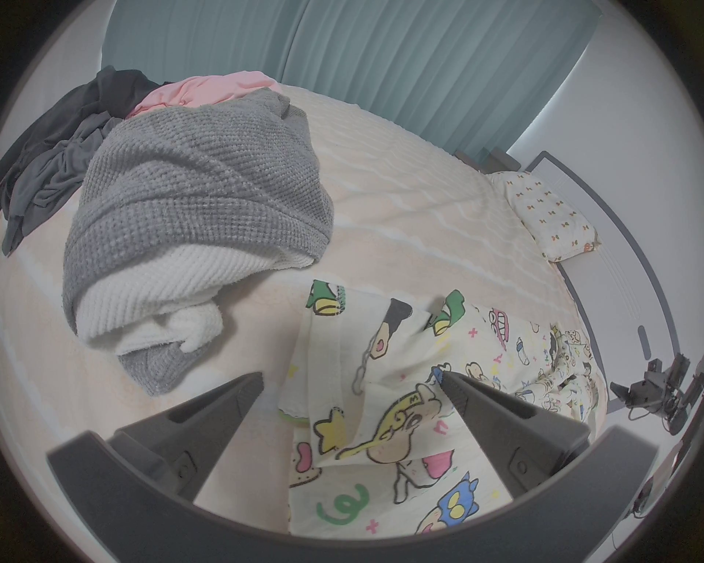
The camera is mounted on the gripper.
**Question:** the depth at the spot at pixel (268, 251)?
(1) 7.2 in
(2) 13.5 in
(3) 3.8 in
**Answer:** 3

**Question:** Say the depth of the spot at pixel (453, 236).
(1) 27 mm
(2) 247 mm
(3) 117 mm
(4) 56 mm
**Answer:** 2

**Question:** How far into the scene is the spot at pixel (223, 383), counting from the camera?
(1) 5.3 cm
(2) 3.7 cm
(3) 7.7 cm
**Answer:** 3

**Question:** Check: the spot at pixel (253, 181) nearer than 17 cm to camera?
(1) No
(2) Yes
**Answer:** 2

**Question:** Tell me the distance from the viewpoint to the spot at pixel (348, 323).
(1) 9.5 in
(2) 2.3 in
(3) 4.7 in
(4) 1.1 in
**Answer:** 3

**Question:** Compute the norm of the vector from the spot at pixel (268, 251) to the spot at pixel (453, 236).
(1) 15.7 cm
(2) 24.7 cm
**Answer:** 2

